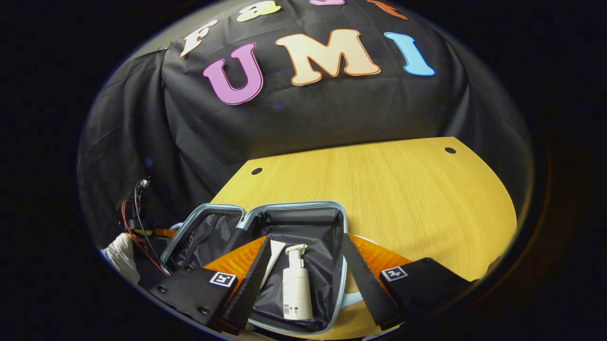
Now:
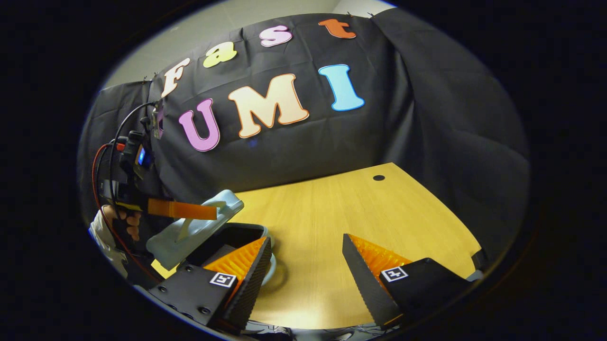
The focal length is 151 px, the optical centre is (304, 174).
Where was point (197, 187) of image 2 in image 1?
[222, 150]
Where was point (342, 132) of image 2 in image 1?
[413, 96]
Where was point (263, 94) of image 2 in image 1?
[323, 42]
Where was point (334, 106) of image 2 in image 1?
[406, 68]
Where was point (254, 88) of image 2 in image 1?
[311, 36]
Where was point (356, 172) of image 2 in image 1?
[424, 141]
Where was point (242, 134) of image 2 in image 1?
[295, 81]
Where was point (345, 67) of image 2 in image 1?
[410, 38]
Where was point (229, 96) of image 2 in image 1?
[277, 42]
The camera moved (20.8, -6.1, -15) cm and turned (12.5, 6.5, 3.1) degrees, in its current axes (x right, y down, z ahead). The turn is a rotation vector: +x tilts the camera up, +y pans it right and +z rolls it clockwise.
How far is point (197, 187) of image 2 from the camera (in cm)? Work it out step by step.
Same point in image 1: (222, 150)
Lens distortion: too large to triangulate
Estimated depth ~ 84.6 cm
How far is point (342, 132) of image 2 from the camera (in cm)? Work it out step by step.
Same point in image 1: (413, 96)
Lens distortion: too large to triangulate
Estimated depth ~ 70.8 cm
